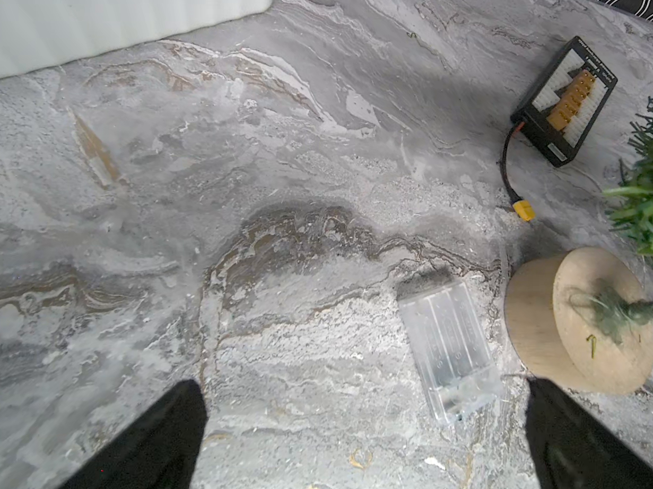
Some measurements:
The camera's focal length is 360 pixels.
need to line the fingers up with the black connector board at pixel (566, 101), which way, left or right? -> right
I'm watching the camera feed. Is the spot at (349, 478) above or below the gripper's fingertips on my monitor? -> In the camera image, the spot at (349, 478) is below the gripper's fingertips.
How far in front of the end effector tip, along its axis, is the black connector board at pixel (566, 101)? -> 289mm along the approach axis.
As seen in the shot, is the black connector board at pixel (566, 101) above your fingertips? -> Yes.
